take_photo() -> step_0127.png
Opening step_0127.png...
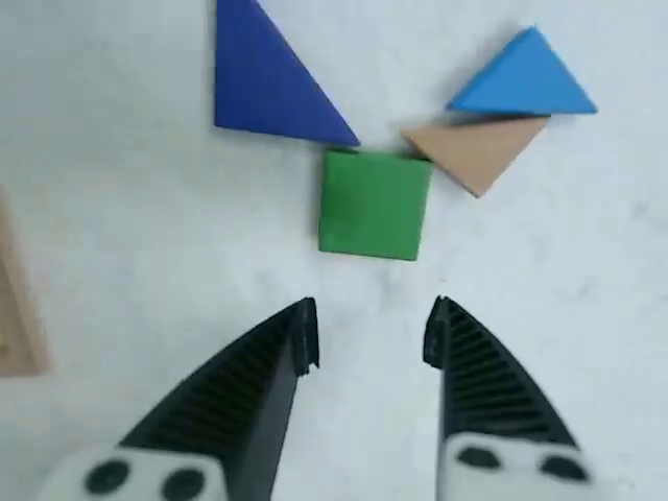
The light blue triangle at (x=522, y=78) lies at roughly 14 cm from the camera.
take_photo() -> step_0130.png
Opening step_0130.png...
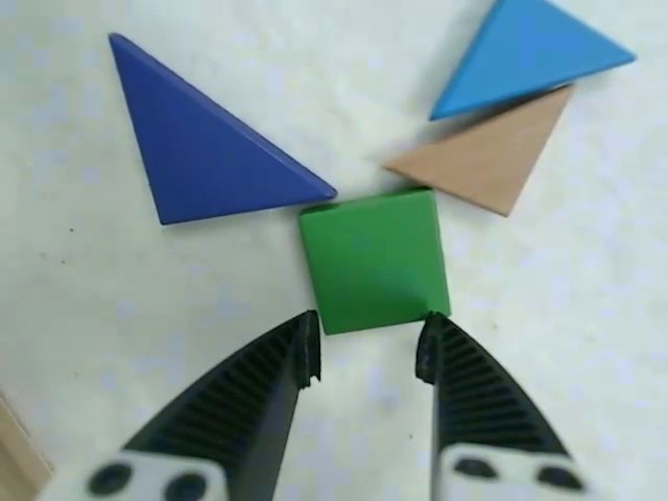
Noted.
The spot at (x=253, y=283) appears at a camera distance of 14 cm.
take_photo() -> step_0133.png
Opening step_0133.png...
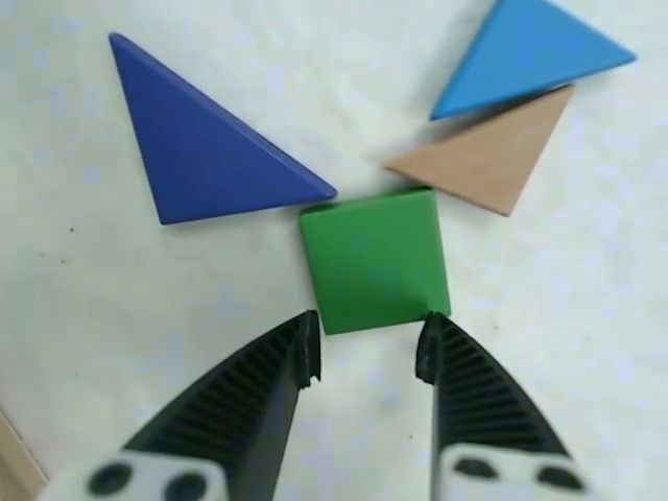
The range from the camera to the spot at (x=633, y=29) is 11 cm.
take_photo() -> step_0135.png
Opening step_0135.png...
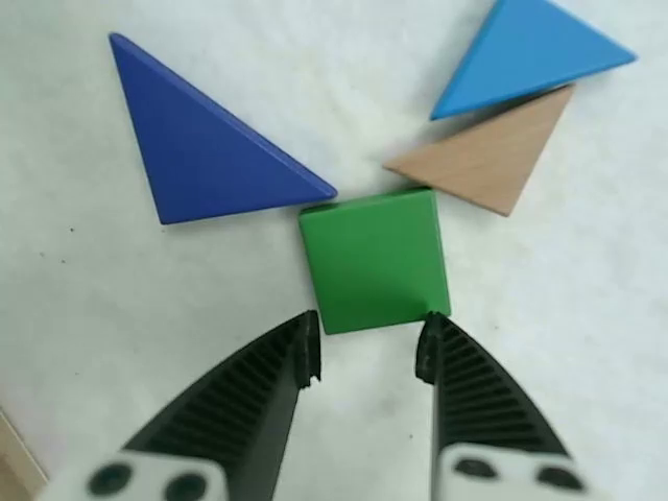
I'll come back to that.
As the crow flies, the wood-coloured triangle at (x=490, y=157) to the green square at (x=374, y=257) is 4 cm.
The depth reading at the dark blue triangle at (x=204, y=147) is 12 cm.
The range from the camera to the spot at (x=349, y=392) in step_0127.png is 19 cm.
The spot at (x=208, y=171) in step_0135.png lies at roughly 12 cm from the camera.
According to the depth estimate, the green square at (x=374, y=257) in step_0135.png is 12 cm from the camera.
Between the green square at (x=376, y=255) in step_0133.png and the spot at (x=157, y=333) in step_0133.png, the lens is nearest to the green square at (x=376, y=255) in step_0133.png.
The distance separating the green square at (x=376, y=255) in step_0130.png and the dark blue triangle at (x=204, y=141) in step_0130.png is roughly 5 cm.
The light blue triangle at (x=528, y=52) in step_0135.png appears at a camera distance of 10 cm.
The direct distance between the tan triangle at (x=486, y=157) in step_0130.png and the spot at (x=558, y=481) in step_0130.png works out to 7 cm.
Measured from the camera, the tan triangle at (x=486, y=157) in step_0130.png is 11 cm away.
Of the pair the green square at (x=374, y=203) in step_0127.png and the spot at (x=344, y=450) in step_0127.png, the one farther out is the spot at (x=344, y=450) in step_0127.png.
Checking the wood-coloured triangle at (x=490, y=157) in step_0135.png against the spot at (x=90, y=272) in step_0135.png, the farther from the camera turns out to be the spot at (x=90, y=272) in step_0135.png.
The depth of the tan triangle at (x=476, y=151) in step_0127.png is 15 cm.
